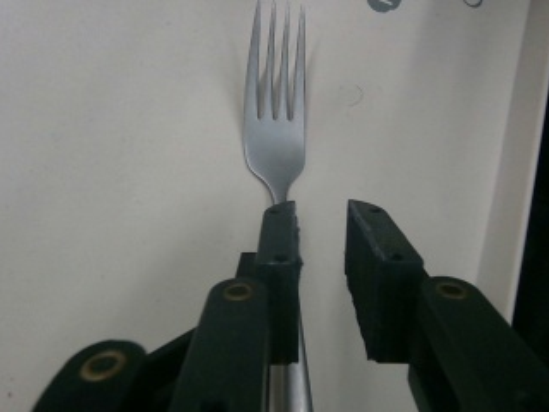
The range offset of point (335, 187) beyond point (119, 332) is 2.7 cm.
From the viewpoint of this photo, point (512, 191) is 15.1 cm away.
The distance from point (440, 18) to point (148, 71) is 14.2 cm.
